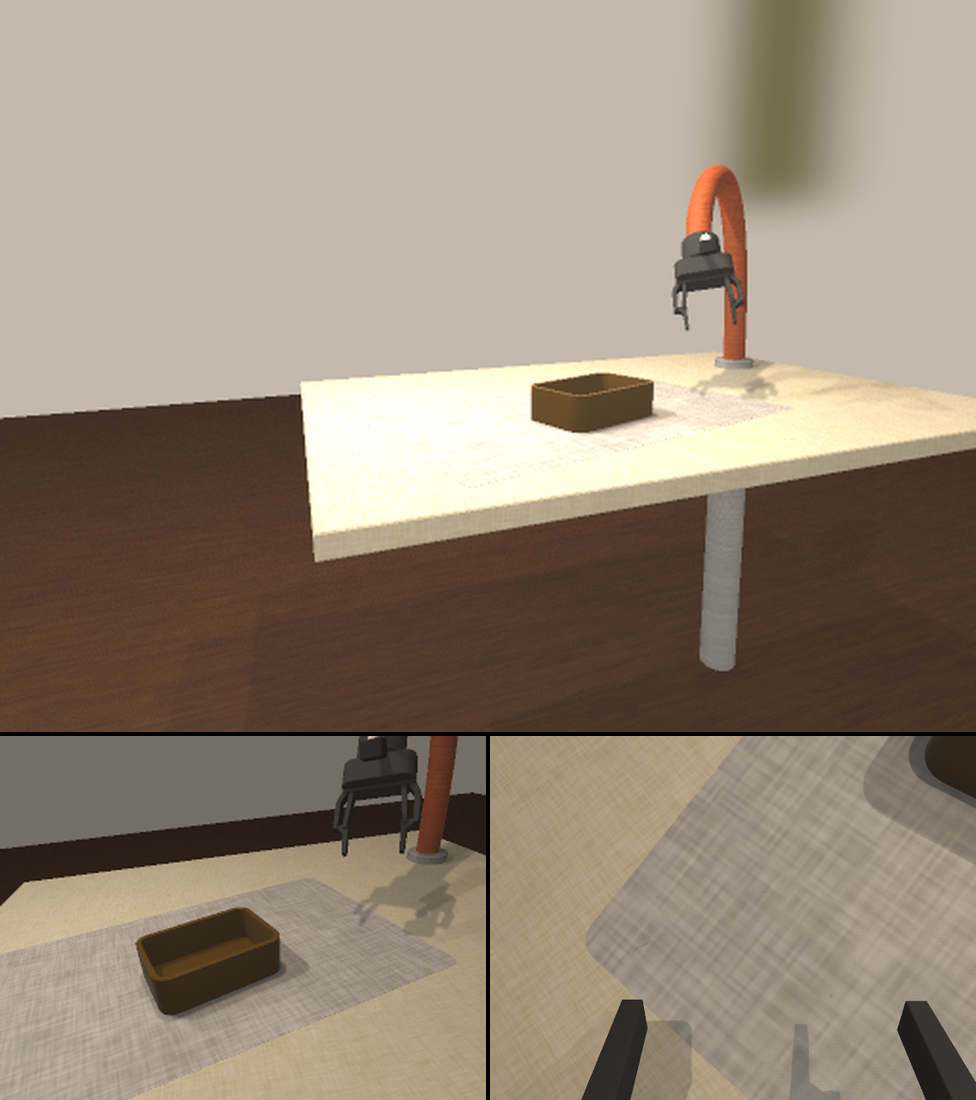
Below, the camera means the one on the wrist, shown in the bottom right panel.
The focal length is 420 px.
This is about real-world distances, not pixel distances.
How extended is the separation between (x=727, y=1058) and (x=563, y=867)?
176 millimetres

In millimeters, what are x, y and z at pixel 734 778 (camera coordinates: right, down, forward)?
(1, -97, 287)

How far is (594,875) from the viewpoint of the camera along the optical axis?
0.965 feet

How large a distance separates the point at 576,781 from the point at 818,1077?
0.27 metres

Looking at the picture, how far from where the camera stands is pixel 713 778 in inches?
11.41

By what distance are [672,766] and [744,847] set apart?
82 millimetres

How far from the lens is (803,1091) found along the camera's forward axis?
25.2 cm

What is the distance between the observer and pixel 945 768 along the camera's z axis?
25.1 centimetres

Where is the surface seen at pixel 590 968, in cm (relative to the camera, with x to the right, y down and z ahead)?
(-9.8, 3.5, 28.5)

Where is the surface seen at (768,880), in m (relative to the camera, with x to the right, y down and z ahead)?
(0.023, -0.025, 0.273)

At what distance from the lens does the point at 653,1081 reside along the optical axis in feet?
0.88

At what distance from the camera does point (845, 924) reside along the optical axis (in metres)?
0.26

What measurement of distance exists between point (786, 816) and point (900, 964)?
11.9 cm

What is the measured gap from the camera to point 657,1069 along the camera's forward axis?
10.54 inches

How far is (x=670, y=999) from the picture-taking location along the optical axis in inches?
10.73

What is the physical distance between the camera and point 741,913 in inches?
10.75

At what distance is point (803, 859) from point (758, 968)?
7.7 cm
